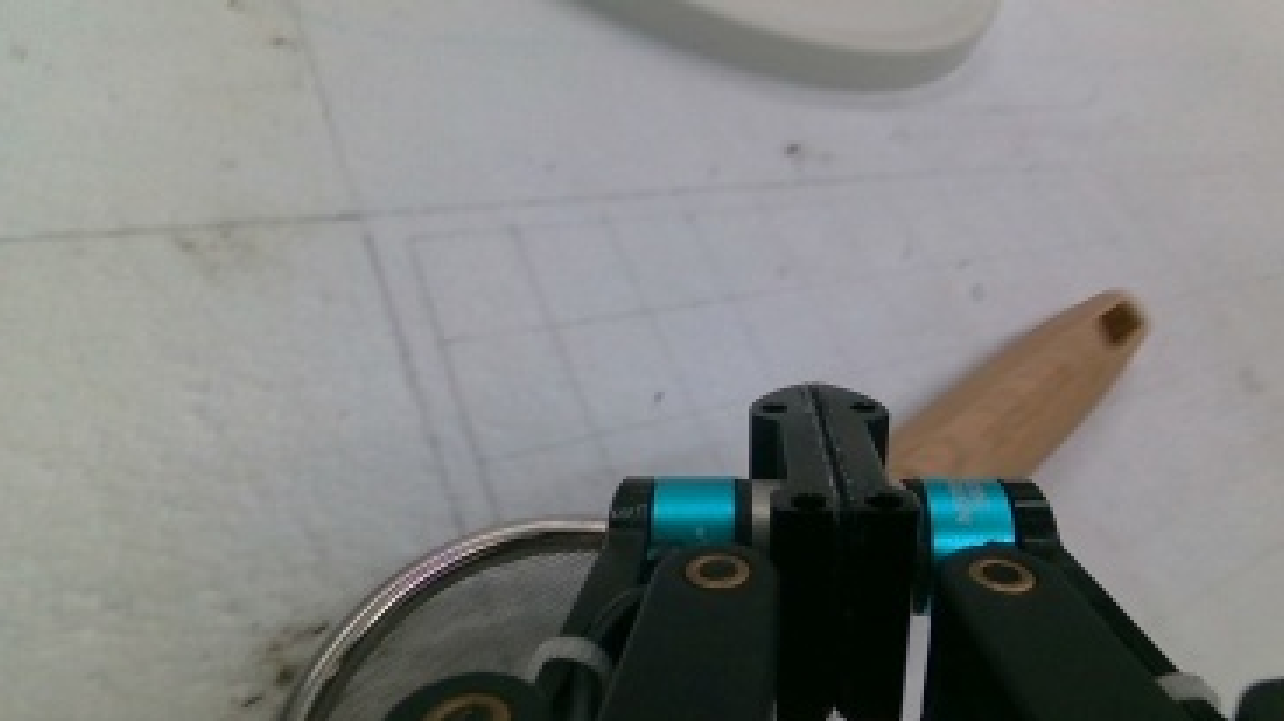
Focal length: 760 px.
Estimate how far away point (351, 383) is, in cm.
11.9
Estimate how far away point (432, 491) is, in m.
0.115
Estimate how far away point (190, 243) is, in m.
0.122
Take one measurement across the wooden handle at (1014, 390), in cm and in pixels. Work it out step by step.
Physical size ≈ 2.3 cm
Endpoints: (990, 358), (1056, 444)
Apparent size = √((1056 − 990)² + (444 − 358)²) = 108 px
